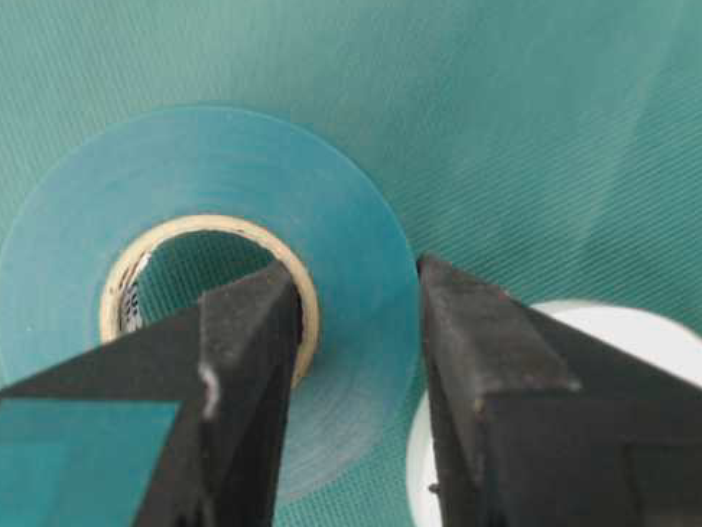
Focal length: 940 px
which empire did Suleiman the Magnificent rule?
The Ottoman Empire

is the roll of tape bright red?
No, it's blue.

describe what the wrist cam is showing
Dark gripper fingers are over a roll of blue tape on a green fabric surface, with a white rounded object partly in view at the lower right.

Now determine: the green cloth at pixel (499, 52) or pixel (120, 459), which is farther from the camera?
The green cloth at pixel (499, 52).

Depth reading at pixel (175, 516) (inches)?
3.2in.

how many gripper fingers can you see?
There are two gripper fingers in view.

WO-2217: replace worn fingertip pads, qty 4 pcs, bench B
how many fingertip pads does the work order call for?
It calls for 4 pcs.

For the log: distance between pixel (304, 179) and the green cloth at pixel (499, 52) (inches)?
2.8in.

